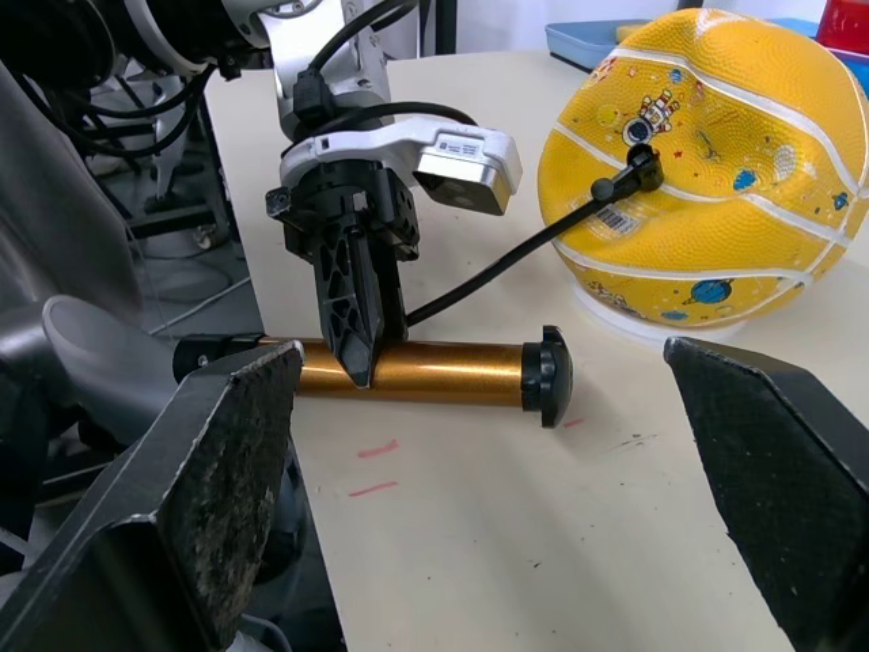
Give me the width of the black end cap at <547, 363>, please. 0.023 meters.
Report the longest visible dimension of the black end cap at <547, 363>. 0.046 meters.
